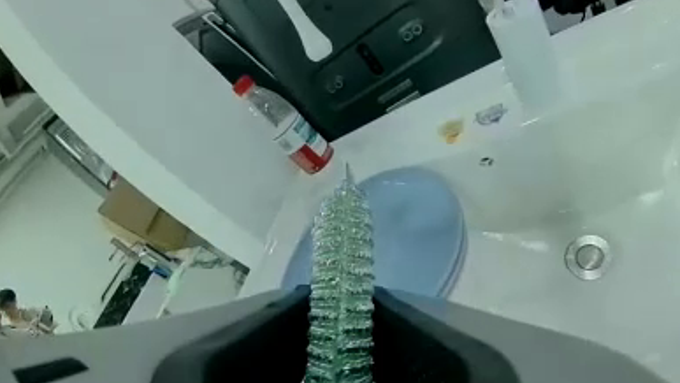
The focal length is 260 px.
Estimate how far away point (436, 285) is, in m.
0.200
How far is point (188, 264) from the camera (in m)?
0.626
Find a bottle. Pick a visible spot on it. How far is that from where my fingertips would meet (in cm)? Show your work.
Where the fingertips would meet: at (322, 280), depth ≈ 10.7 cm
Bottle: at (296, 139), depth ≈ 41.4 cm
Ahead = object depth − fingertip depth = 41.4 − 10.7 = 30.7 cm
Right of the fingertips ≈ -6.1 cm
Down from the fingertips ≈ -7.9 cm
Straight-line distance = √(ahead² + right² + down²) = √(30.7² + (-6.1)² + (-7.9)²) = 32.3 cm
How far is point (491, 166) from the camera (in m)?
0.285
